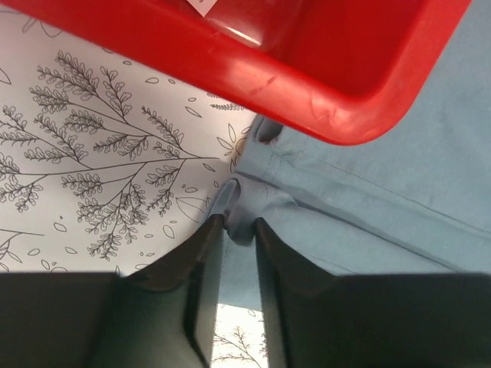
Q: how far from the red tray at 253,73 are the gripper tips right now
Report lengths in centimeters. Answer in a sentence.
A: The gap is 8.9cm.
